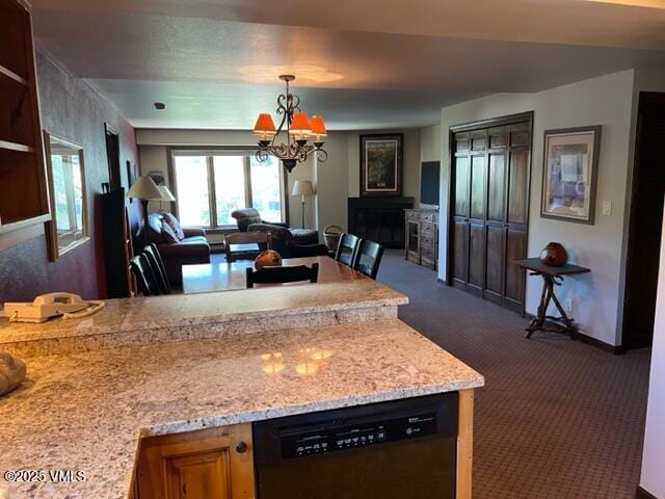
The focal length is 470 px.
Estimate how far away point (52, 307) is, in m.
1.725
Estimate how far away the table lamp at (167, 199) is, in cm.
638.1
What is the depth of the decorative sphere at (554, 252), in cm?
415.2
